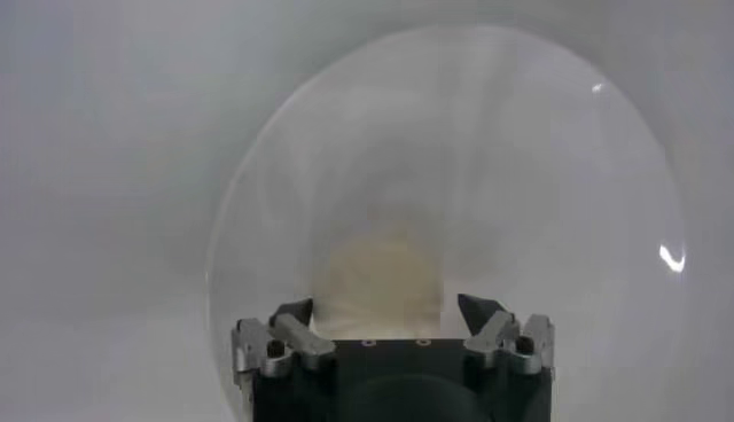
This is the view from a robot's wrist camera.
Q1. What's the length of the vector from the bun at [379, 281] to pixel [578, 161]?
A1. 155 mm

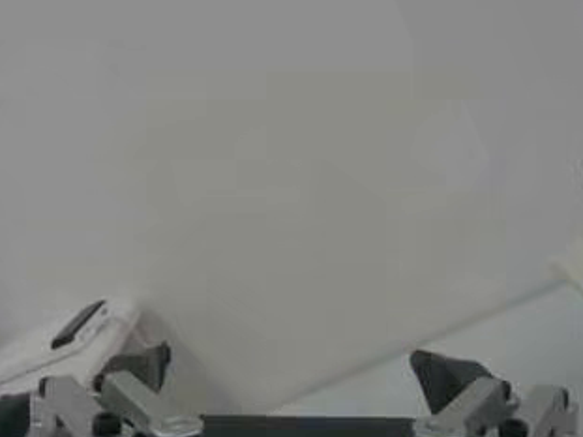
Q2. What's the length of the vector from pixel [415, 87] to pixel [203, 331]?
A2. 376 mm

